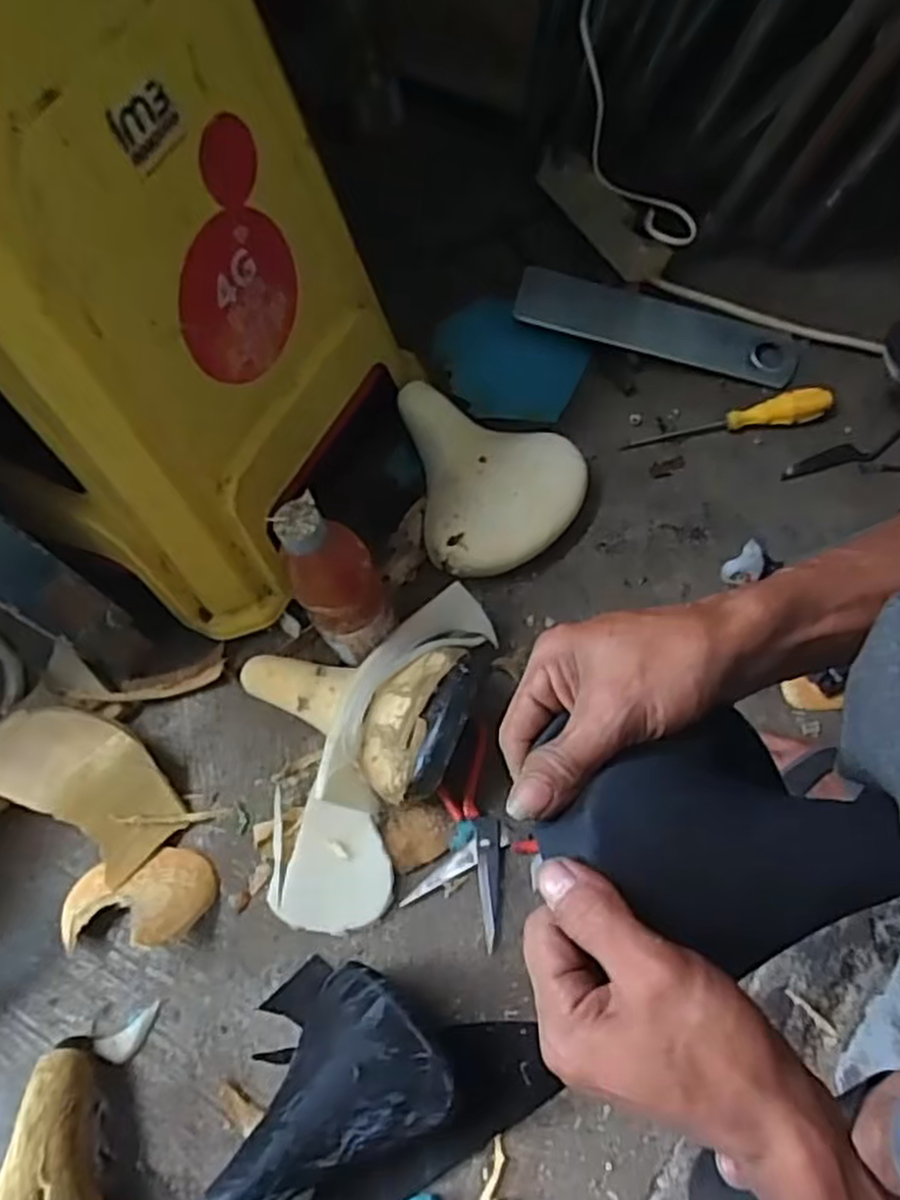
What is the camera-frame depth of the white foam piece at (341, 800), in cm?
65.5
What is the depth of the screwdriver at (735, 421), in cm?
81.0
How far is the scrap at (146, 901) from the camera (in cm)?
64.0
